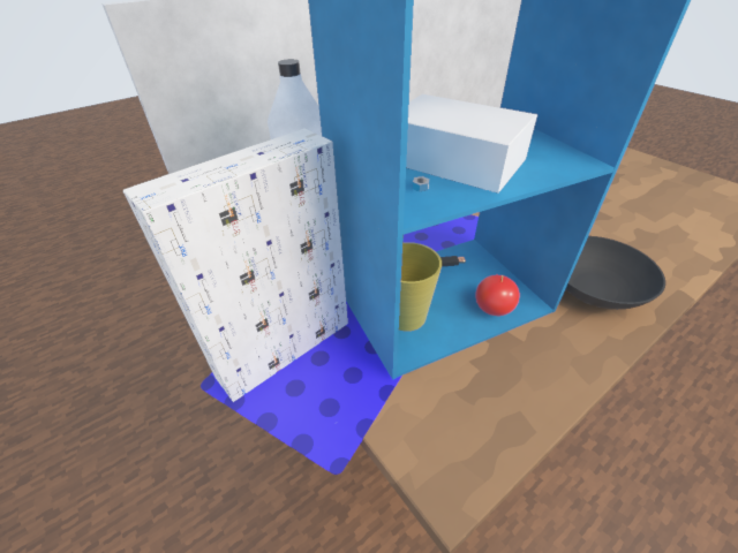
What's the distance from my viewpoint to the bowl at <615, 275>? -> The range from the camera to the bowl at <615, 275> is 0.655 m.
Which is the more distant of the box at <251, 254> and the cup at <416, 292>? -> Looking at the box at <251, 254> and the cup at <416, 292>, the one further back is the cup.
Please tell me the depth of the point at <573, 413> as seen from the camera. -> Seen from the camera, the point at <573, 413> lies at a depth of 0.483 m.
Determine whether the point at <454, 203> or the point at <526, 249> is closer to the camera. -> Comparing the point at <454, 203> with the point at <526, 249>, the nearer to the camera is the point at <454, 203>.
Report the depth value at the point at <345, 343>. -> The range from the camera to the point at <345, 343> is 0.568 m.
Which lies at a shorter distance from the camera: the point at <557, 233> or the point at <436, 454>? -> Measured from the camera, the closer of the point at <557, 233> and the point at <436, 454> is the point at <436, 454>.
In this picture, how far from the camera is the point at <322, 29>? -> The point at <322, 29> is at a depth of 0.383 m.
